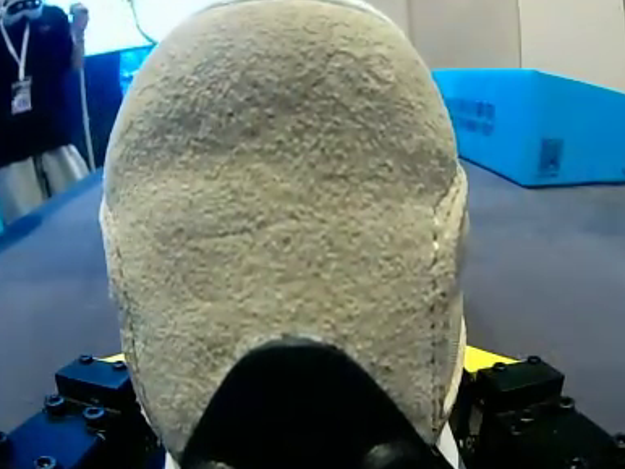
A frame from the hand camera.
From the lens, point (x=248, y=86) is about 51 millimeters away.
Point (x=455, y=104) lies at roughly 478 millimeters from the camera.
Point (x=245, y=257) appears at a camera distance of 53 millimeters.
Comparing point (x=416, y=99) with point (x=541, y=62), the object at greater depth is point (x=541, y=62).
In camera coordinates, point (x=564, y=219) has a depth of 259 millimeters.
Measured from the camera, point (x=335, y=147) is 54 millimeters away.
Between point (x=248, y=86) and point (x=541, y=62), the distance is 2505 millimeters.
